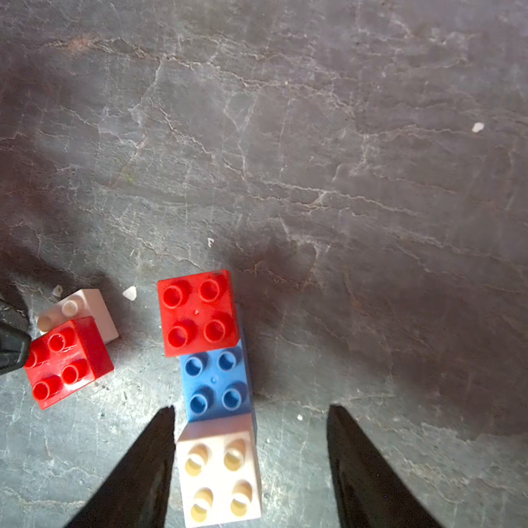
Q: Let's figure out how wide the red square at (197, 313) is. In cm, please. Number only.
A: 3.3
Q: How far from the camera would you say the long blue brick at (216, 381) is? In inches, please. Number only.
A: 5.7
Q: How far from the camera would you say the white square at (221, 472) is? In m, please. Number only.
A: 0.121
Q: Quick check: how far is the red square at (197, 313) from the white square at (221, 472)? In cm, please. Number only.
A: 6.1
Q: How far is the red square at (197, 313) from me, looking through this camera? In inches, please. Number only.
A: 5.0
